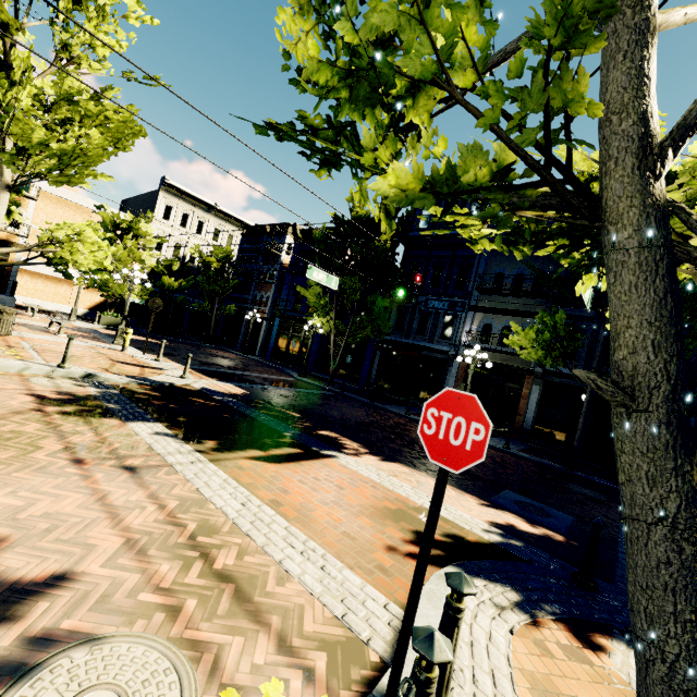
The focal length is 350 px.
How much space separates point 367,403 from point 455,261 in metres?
10.3

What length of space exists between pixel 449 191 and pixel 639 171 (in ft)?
2.37

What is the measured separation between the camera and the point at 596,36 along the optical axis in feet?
4.10

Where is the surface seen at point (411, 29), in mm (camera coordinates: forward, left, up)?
(1413, -254, 1292)

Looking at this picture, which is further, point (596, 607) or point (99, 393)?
point (99, 393)

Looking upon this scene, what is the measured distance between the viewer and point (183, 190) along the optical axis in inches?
1284

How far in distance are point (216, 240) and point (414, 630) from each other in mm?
39803

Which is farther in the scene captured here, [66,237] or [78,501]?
[66,237]

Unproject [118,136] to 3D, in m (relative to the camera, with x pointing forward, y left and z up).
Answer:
(9.02, 5.96, 5.48)

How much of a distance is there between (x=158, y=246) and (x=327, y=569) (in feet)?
118

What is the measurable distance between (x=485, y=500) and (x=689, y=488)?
21.5 feet

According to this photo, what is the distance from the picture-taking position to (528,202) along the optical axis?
1707mm

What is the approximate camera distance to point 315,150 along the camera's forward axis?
296 cm

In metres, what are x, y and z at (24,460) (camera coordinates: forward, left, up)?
(4.31, 4.01, -1.38)

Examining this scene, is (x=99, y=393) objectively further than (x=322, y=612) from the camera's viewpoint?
Yes

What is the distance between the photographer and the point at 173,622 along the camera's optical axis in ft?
8.42

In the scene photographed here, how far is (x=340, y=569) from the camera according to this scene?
3.65 metres

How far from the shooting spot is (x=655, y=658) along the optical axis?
3.89ft

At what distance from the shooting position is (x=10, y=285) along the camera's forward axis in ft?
75.5

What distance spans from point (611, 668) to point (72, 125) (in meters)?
13.1

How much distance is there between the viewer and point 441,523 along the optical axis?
5387mm

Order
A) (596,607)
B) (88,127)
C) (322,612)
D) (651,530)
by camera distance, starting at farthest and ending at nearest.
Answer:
(88,127)
(596,607)
(322,612)
(651,530)

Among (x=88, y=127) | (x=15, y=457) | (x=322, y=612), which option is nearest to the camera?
(x=322, y=612)
